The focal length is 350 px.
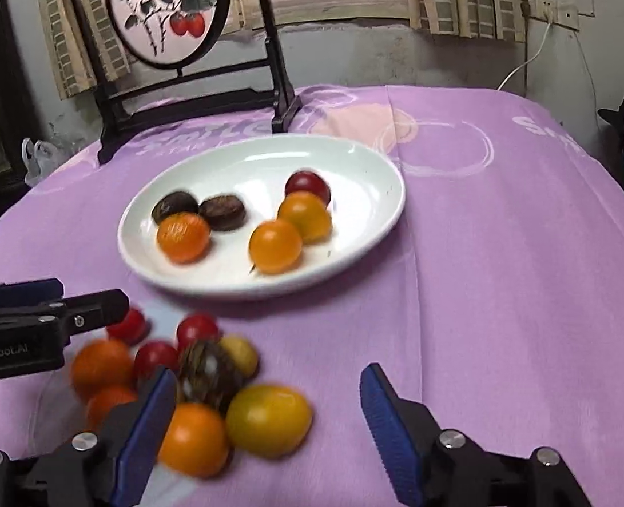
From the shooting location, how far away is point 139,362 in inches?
7.22

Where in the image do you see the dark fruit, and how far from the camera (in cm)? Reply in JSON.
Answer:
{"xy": [210, 368], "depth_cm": 16.4}

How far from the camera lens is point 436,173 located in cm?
33.7

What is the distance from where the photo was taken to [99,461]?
61 mm

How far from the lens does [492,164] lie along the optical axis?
341mm

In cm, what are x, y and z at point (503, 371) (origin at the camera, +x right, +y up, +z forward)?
(11.2, -6.4, 17.3)

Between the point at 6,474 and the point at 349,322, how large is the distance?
0.198 meters

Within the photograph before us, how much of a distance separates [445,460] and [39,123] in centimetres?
192.4

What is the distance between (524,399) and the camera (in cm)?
15.6

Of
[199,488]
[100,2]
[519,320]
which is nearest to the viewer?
[199,488]

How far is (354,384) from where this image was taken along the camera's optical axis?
0.184m

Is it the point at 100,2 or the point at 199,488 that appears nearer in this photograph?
the point at 199,488

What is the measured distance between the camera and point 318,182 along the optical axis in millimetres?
291

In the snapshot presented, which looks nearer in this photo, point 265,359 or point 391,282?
point 265,359

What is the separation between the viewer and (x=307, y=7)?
0.919 meters

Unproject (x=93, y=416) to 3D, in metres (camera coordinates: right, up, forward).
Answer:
(-0.112, -0.084, 0.142)

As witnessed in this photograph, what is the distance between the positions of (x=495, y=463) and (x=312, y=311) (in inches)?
6.66

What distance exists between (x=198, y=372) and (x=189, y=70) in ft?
4.007
